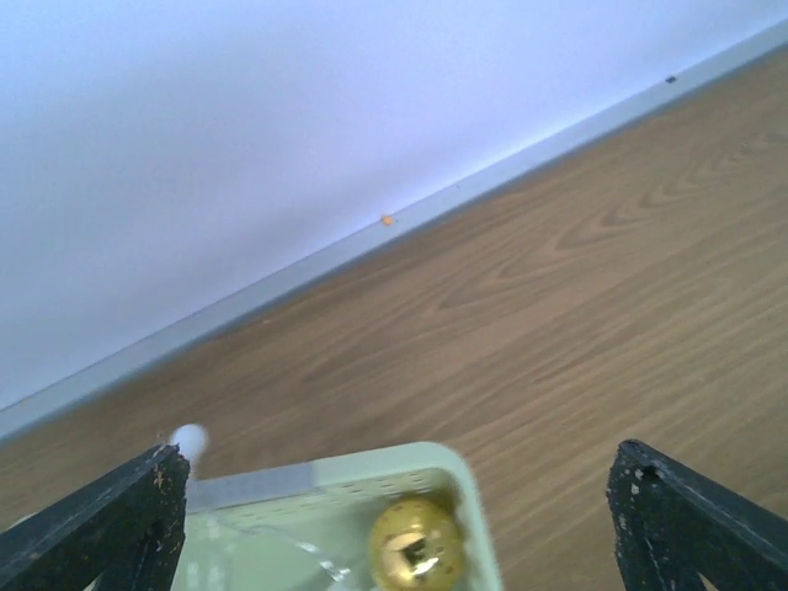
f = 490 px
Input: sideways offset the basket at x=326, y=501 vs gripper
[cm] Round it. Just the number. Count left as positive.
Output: 3
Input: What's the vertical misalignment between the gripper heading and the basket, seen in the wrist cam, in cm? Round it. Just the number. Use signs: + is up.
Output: -12
